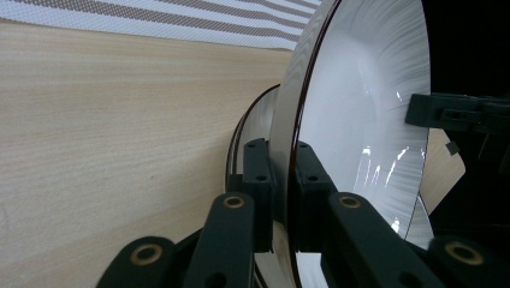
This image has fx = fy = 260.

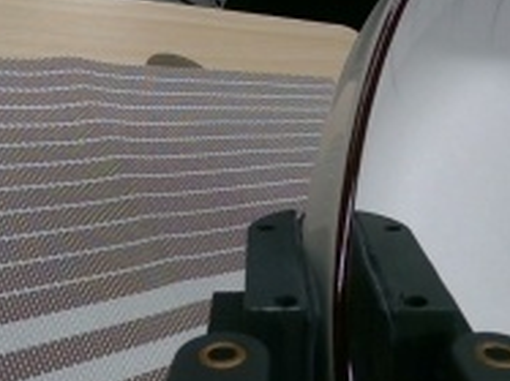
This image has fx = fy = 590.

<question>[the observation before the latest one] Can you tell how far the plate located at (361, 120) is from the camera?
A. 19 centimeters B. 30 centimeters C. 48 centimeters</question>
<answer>A.</answer>
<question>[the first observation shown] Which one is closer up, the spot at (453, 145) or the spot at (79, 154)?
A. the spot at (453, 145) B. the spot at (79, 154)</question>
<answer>B.</answer>
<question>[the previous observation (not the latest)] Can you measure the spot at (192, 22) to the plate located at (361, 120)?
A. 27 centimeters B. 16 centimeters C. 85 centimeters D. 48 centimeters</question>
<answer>B.</answer>
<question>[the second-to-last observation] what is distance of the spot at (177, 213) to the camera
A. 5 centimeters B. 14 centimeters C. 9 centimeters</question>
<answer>B.</answer>
